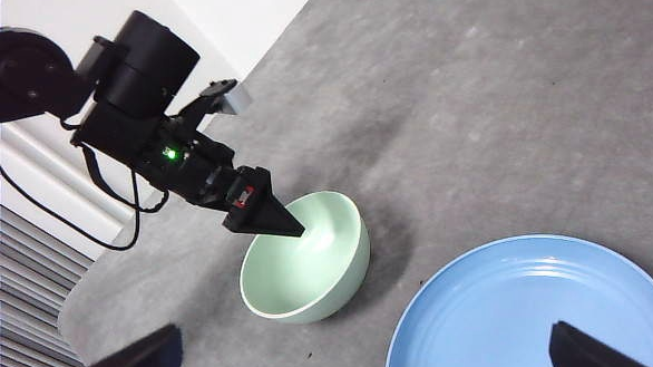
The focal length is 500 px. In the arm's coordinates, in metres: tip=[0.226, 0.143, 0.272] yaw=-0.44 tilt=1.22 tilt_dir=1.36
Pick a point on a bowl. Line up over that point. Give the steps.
Bowl: at (306, 254)
Spot straight below the gripper: below the picture
Offset right in the picture ≈ -0.207 m
Offset up in the picture ≈ 0.280 m
Picture right, in the arm's axes = (cos(yaw), sin(yaw)) = (cos(-0.44), sin(-0.44)) = (0.905, -0.426)
Picture up, in the arm's axes = (-sin(yaw), cos(yaw)) = (0.426, 0.905)
Move = offset right × picture right + offset up × picture up = -0.207 × (0.905, -0.426) + 0.280 × (0.426, 0.905) = (-0.068, 0.342) m
Target = tip + move = (0.226, 0.143) + (-0.068, 0.342) = (0.158, 0.485) m
Length of the move = √((-0.068)² + 0.342²) = 0.349 m
Lined up to begin with (within 0.02 m)? 0.349 ≥ 0.02, so no
